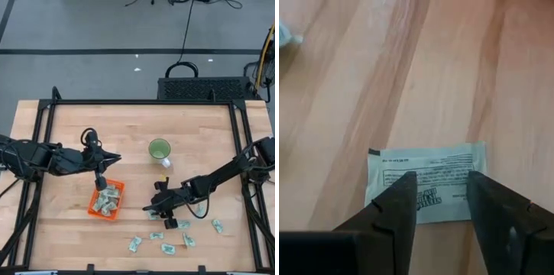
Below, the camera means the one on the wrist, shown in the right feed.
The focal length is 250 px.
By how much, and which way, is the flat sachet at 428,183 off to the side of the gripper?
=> Around 0.6 cm to the left.
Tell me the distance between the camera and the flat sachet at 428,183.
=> 10.0 cm, roughly.
